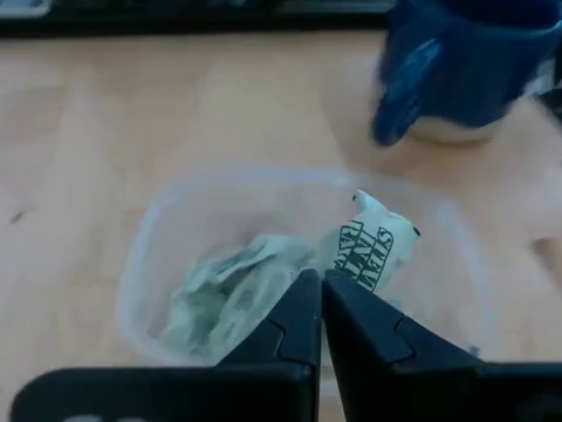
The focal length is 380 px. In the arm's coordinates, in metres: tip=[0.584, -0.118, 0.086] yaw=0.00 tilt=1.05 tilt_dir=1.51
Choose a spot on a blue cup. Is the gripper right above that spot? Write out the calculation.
Blue cup: pixel (457, 53)
Spot straight below the gripper: (293, 362)
Error right in the picture ~ 0.083 m
Error up in the picture ~ 0.140 m
Picture right, in the arm's axes = (cos(yaw), sin(yaw)) = (cos(0.00), sin(0.00)) = (1.000, 0.000)
Picture up, in the arm's axes = (-sin(yaw), cos(yaw)) = (0.000, 1.000)
Move = error right * picture right + error up * picture up = 0.083 * (1.000, 0.000) + 0.140 * (0.000, 1.000) = (0.083, 0.140) m
New position = tip + move = (0.584, -0.118) + (0.083, 0.140) = (0.667, 0.022) m
Length of the move = sqrt(0.083**2 + 0.140**2) = 0.163 m
Lined up (within 0.02 m)? 0.163 >= 0.02, so no
